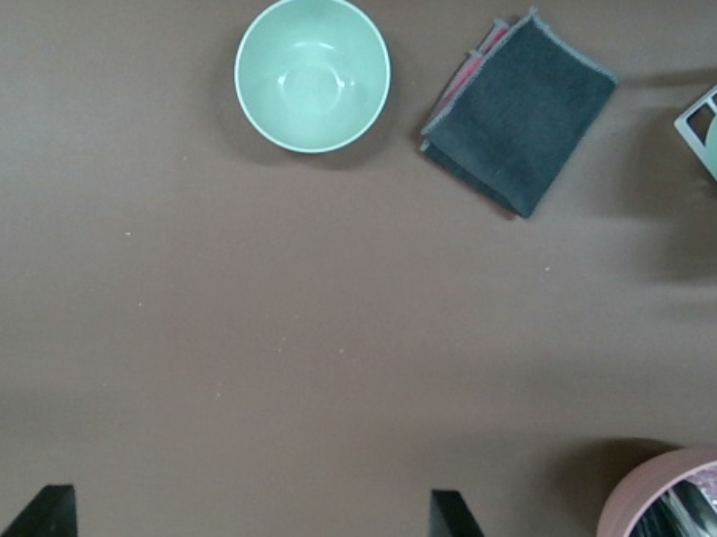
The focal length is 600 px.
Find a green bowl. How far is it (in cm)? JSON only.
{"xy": [312, 64], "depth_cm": 50.3}
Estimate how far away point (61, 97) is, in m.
0.52
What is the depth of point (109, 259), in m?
0.54
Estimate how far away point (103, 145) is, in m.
0.53
